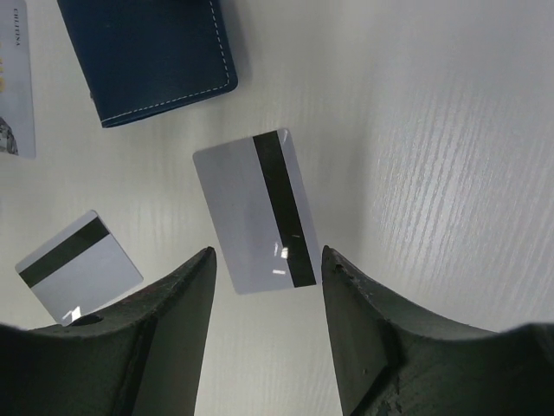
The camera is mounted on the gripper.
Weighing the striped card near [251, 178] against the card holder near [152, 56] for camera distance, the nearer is the card holder.
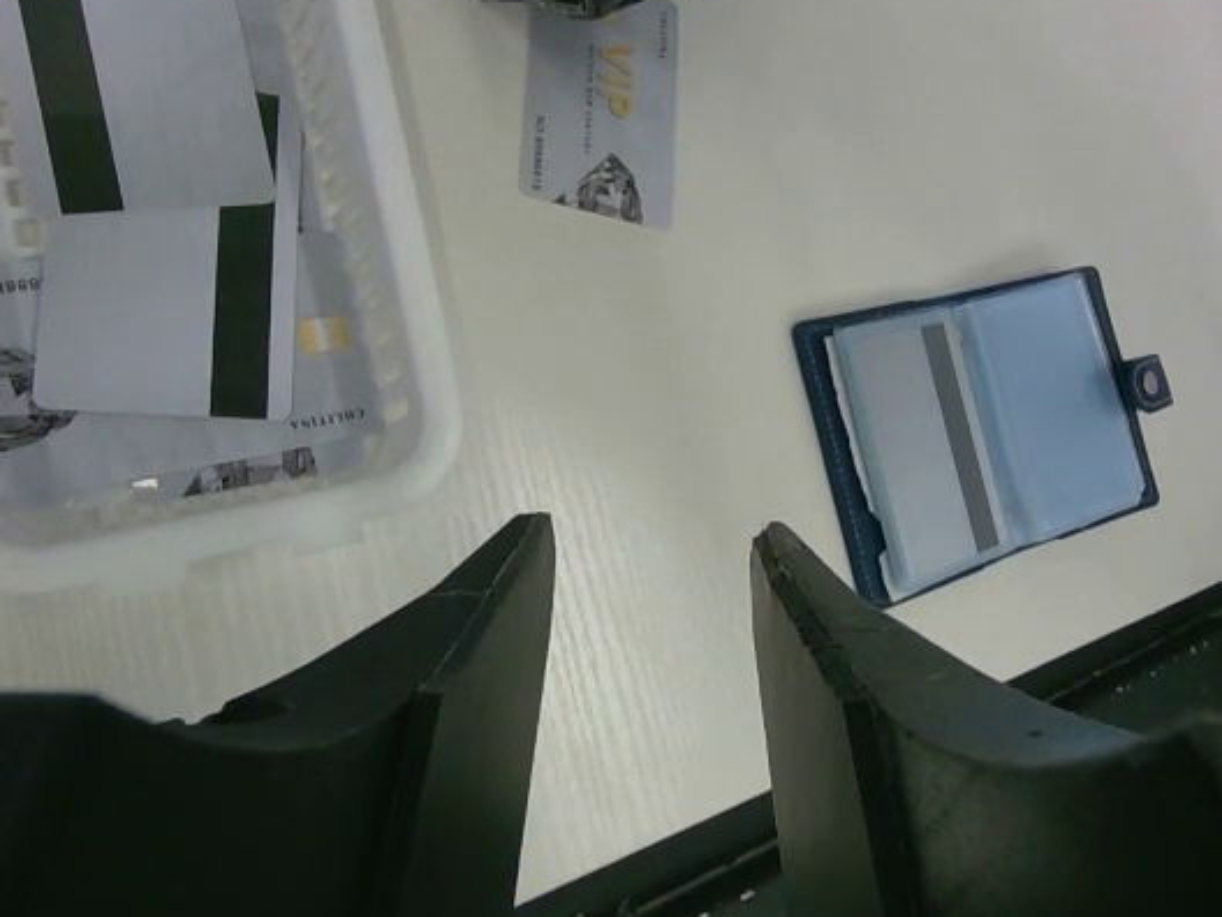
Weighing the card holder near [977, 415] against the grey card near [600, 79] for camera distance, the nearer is the grey card.
